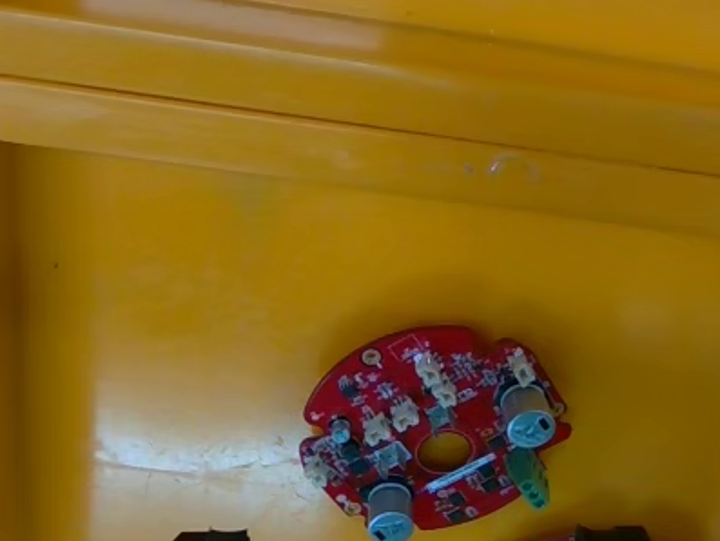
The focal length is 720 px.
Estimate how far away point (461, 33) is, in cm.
21.9
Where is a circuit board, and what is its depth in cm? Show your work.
Position in the image: (381, 407)
Opposite edges: (303, 469), (551, 387)
Span in pixels = √((551 − 303)² + (469 − 387)²) = 261 px
Actual span ≈ 9.1 cm
Depth = focal length × actual span ÷ span in pixels = 720 × 9.1 ÷ 261 = 25.1 cm
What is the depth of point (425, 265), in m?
0.241
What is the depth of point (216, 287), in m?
0.244
